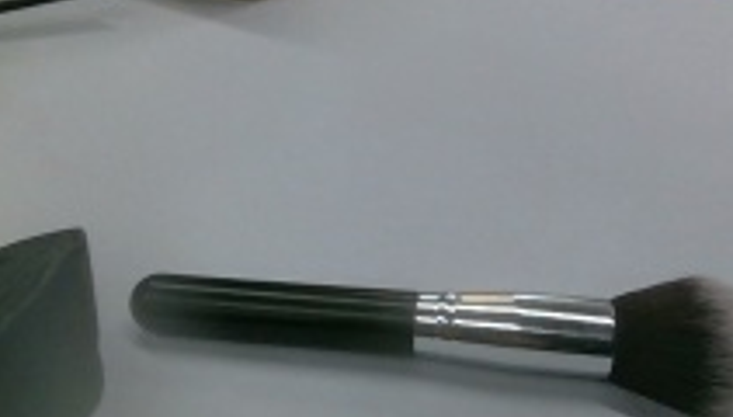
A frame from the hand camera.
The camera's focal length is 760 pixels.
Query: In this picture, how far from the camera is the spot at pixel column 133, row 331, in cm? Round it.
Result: Its depth is about 22 cm.
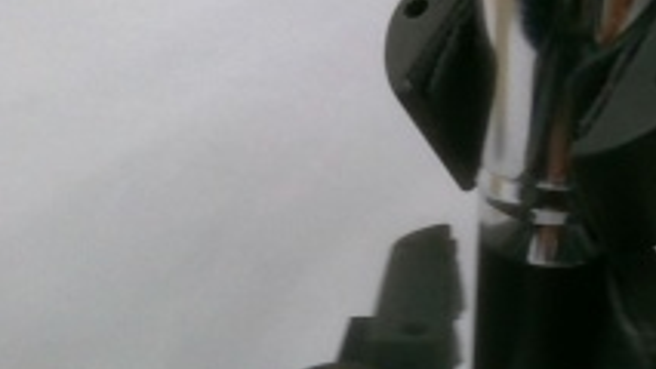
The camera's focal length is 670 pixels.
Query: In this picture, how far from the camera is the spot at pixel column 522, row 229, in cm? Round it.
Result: Its depth is about 7 cm.
